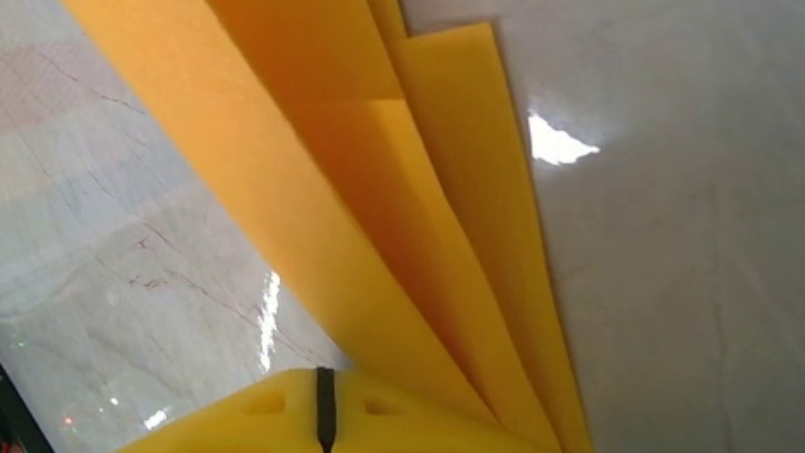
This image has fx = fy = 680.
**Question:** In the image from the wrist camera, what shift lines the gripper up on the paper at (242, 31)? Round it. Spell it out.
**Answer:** left by zero inches and up by two inches

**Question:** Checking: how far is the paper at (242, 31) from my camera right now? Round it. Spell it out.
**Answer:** three inches

